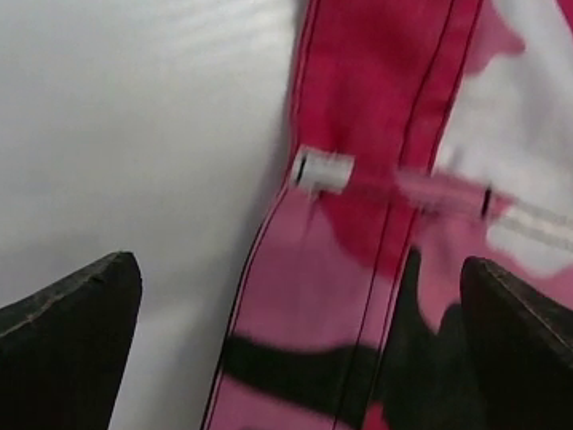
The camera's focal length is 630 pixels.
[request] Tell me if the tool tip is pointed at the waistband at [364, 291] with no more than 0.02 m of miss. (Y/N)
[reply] N
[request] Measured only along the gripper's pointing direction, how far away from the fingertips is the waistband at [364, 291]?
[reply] approximately 0.013 m
